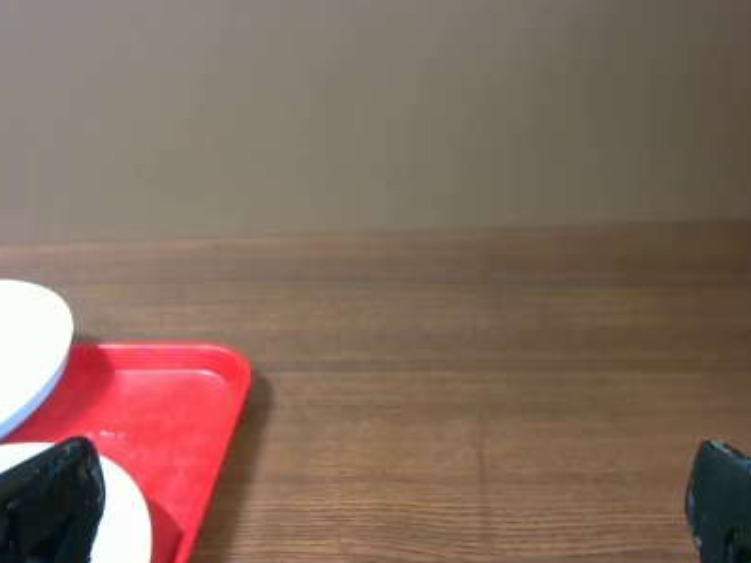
the tray located at (166, 405) lateral offset from jaws: left by 0.147 m
forward fingertip travel left to the tray located at (166, 405): 0.237 m
